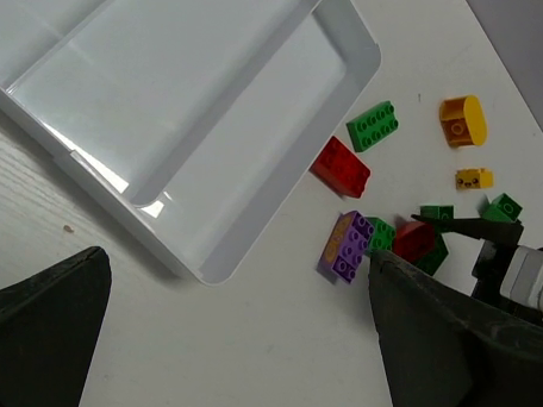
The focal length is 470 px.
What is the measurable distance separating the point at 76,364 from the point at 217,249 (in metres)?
0.241

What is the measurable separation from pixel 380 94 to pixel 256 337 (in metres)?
0.279

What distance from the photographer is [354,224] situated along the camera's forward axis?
44.3cm

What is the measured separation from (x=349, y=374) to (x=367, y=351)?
3.2 cm

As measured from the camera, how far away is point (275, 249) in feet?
1.337

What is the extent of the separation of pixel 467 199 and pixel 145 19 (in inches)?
18.07

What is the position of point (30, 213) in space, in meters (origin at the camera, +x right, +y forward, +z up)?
(-0.150, 0.283, -0.006)

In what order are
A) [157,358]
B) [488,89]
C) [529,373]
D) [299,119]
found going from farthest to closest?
[488,89]
[299,119]
[157,358]
[529,373]

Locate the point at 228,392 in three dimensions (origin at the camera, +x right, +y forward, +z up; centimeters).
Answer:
(-3.5, 37.7, -15.3)

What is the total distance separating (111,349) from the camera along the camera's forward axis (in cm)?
31.6

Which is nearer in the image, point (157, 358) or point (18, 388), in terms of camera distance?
point (18, 388)

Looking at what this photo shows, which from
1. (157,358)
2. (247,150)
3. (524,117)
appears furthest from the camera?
(524,117)

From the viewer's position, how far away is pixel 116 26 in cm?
31.3

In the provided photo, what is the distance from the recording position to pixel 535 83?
0.673 meters

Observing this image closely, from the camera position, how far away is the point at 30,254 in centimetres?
28.4

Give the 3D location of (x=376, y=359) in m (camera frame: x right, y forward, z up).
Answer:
(0.111, 0.496, -0.166)

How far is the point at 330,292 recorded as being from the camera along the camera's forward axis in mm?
451

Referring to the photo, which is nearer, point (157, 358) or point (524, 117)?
point (157, 358)

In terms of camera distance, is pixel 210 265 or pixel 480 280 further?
pixel 480 280

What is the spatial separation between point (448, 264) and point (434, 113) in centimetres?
18.5

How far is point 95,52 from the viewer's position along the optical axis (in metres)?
0.305

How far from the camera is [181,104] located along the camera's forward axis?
0.345m
